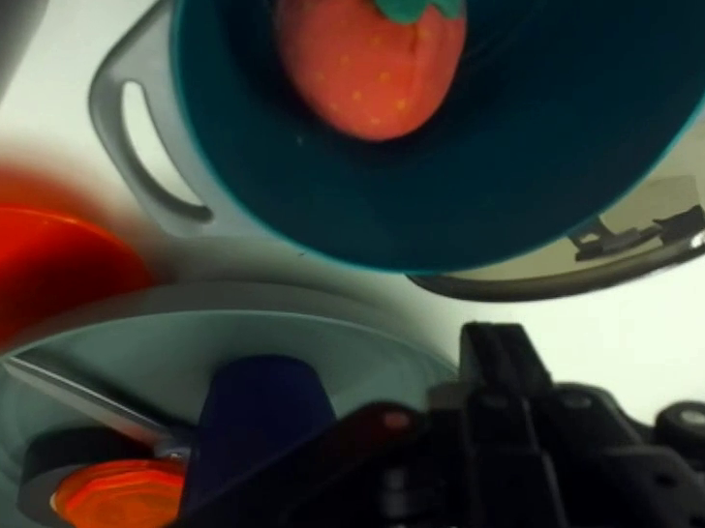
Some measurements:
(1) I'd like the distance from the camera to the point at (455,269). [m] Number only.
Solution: 0.182
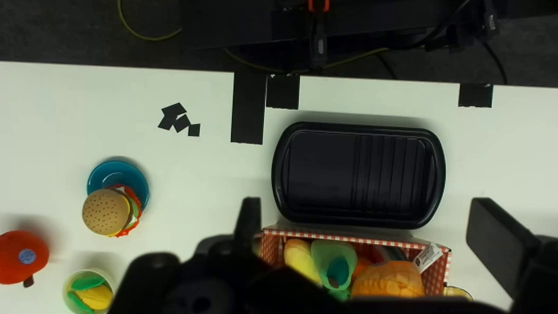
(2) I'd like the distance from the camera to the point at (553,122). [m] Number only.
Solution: 0.576
